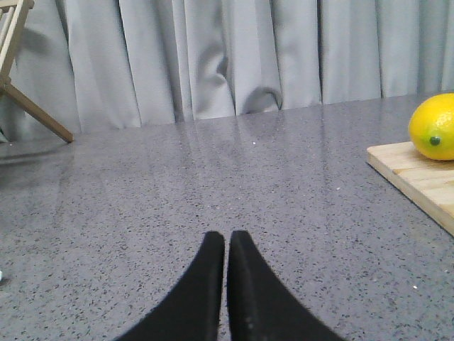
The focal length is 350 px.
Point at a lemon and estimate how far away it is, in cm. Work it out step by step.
Pixel: (434, 127)
Edge pixels: (431, 97), (431, 158)
Size in pixels = 158 - 97 = 61 px
Physical size ~ 6.1 cm
Depth = focal length * physical size / size in pixels = 350 * 6.1 / 61 = 35.0 cm
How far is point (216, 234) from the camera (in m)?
0.107
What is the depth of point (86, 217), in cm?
36.9
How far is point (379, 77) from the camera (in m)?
0.712
